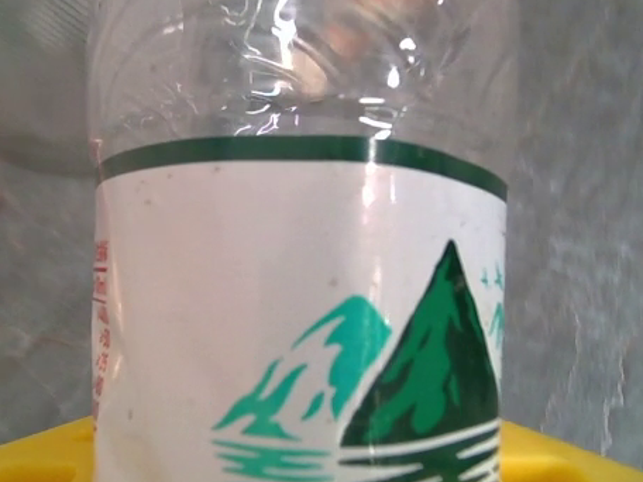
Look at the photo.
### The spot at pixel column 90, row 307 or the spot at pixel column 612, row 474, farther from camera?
the spot at pixel column 90, row 307

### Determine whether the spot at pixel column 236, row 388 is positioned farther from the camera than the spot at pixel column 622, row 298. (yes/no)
no

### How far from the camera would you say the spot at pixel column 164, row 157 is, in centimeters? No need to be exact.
around 5 cm

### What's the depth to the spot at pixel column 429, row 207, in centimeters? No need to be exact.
around 6 cm

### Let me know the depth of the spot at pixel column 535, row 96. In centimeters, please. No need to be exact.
around 33 cm

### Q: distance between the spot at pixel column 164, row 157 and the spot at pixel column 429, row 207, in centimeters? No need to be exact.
around 3 cm

